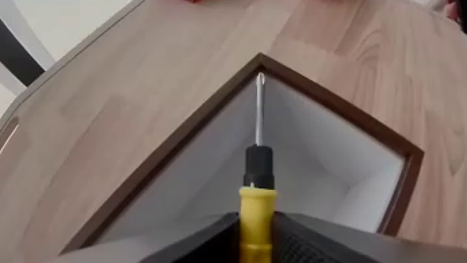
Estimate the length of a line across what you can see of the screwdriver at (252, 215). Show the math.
Actual span ≈ 1.8 cm
Edges: (240, 215), (273, 217)
Span in pixels = √((273 - 240)² + (217 - 215)²) = 33 px
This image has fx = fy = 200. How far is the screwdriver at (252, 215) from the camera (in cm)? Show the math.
Depth = focal length · actual span / span in pixels = 200 · 1.8 / 33 = 10.9 cm
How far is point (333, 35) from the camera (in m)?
0.299
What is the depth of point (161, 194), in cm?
12.5
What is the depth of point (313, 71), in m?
0.261
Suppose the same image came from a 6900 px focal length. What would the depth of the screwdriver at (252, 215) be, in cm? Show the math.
Depth = focal length · actual span / span in pixels = 6900 · 1.8 / 33 = 376.4 cm
